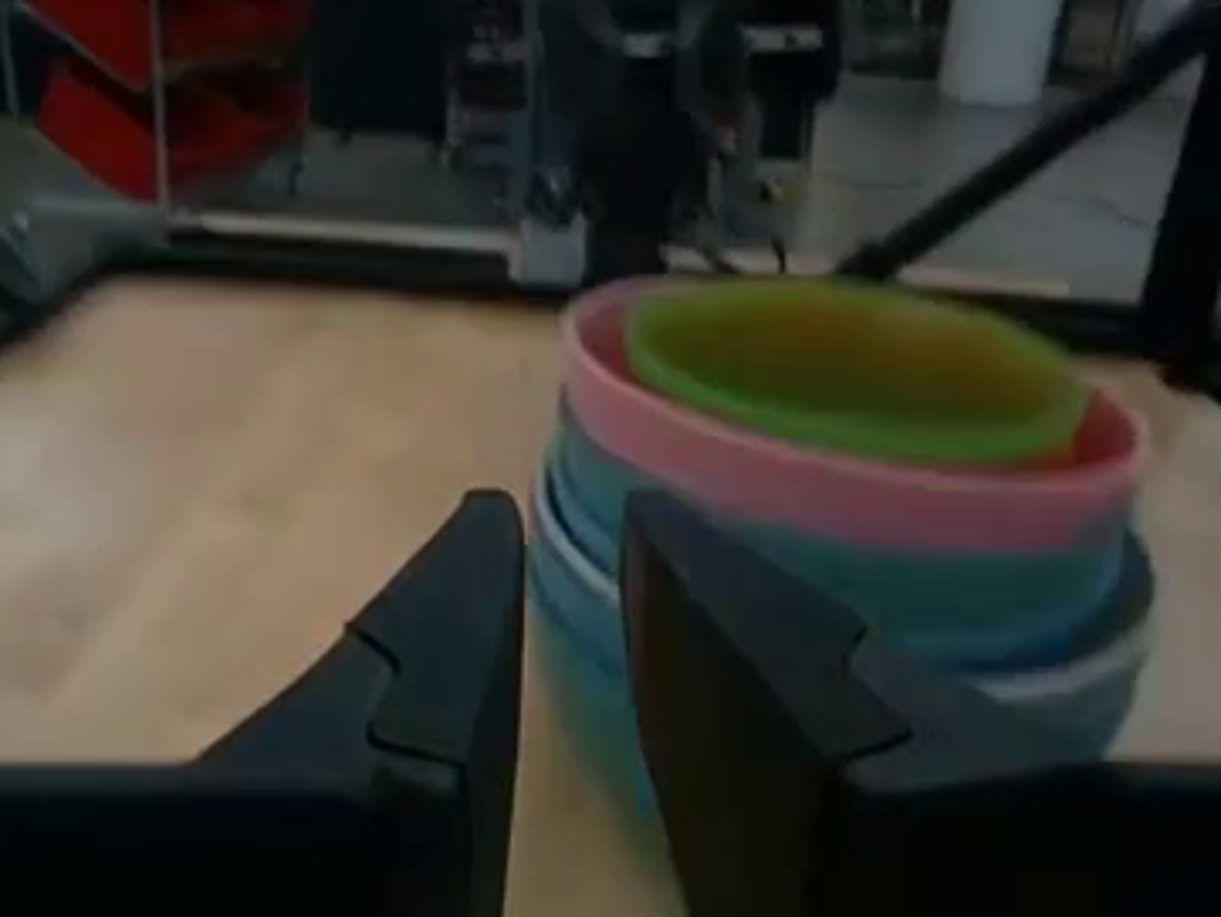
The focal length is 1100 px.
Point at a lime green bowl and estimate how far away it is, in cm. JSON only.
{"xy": [860, 370], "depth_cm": 33.8}
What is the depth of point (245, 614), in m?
0.413
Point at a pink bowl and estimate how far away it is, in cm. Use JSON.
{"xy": [816, 492], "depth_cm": 23.8}
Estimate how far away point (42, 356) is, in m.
0.640
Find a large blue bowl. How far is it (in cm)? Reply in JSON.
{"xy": [972, 607], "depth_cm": 24.9}
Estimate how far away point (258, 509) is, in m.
0.488
